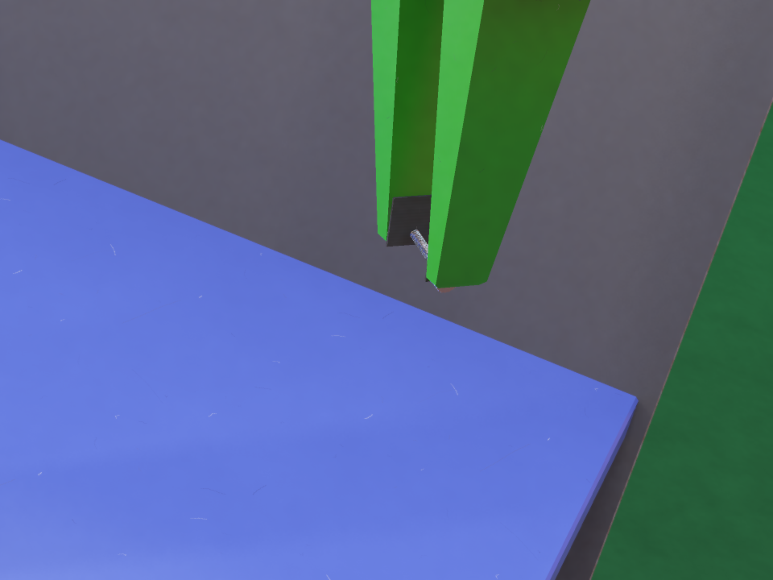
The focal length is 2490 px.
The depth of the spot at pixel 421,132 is 0.72m.
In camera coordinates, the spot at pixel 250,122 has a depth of 1.42m.
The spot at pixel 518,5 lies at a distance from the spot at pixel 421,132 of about 0.07m.
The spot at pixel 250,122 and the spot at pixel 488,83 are 0.76m apart.
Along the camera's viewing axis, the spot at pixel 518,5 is 0.66m out.
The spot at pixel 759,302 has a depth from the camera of 3.53m.
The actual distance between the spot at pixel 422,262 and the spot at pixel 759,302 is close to 2.17m.
